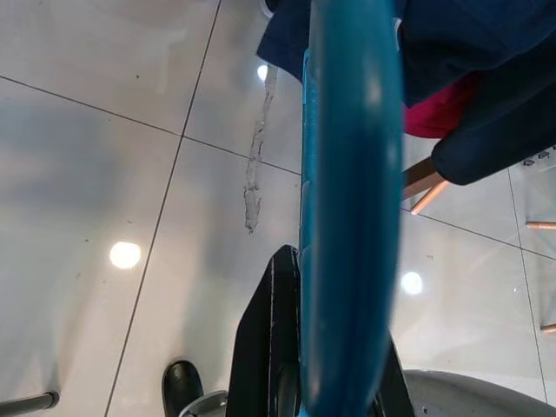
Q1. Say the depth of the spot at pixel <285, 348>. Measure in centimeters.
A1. Around 6.9 centimeters.

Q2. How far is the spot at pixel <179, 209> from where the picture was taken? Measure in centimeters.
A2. Depth: 74.4 centimeters.

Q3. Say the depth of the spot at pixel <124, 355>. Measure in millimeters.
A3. Looks like 626 millimeters.

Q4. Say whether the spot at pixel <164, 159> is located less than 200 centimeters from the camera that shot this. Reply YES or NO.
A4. YES.

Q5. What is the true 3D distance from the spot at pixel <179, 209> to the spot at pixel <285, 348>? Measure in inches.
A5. 27.9 inches

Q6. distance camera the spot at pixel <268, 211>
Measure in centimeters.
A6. 82.8 centimeters, roughly.

